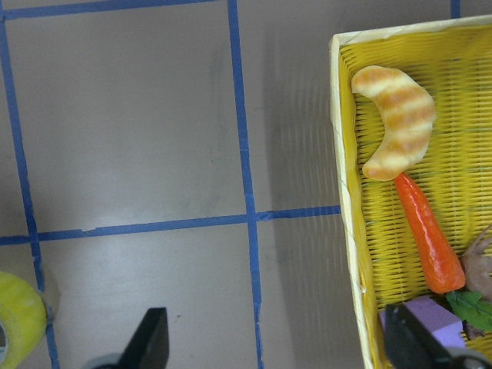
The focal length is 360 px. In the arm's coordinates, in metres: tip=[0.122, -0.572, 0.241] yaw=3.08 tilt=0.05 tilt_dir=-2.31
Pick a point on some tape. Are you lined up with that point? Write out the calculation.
Tape: at (23, 310)
Where the gripper would land: (253, 223)
Error right in the picture ≈ -0.246 m
Error up in the picture ≈ -0.081 m
Picture right, in the arm's axes = (cos(yaw), sin(yaw)) = (cos(3.08), sin(3.08)) = (-0.998, 0.062)
Picture up, in the arm's axes = (-sin(yaw), cos(yaw)) = (-0.062, -0.998)
Move = error right × picture right + error up × picture up = -0.246 × (-0.998, 0.062) + (-0.081) × (-0.062, -0.998) = (0.251, 0.066) m
Goal = tip + move = (0.122, -0.572) + (0.251, 0.066) = (0.373, -0.506) m
Length of the move = √(0.251² + 0.066²) = 0.260 m
Lined up (within 0.02 m)? 0.260 ≥ 0.02, so no
